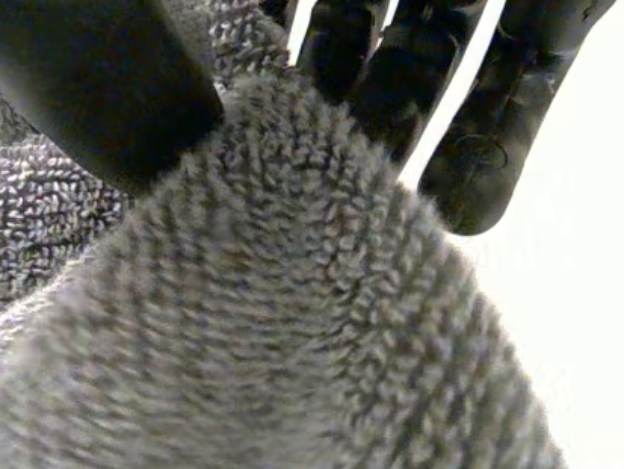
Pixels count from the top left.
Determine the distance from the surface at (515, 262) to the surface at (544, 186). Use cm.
I'd say 7.7 centimetres.
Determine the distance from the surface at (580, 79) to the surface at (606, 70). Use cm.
I'd say 2.1 centimetres.
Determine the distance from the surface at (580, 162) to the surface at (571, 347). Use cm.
I'd say 16.8 centimetres.
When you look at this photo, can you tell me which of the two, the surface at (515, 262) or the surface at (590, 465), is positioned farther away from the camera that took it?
the surface at (515, 262)
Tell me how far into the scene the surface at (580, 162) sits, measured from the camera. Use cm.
Its depth is about 54.8 centimetres.
